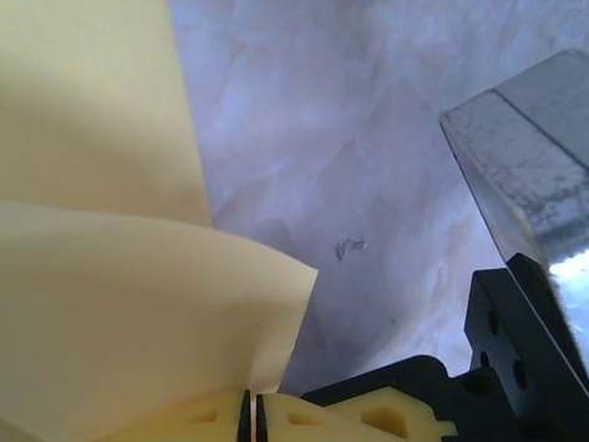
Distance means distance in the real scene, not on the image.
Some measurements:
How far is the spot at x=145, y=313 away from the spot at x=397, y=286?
11.1 cm

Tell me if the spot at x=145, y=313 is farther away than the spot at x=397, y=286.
nope

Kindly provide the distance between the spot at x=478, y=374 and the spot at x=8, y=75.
11.1 cm

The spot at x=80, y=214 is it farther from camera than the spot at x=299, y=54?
nope

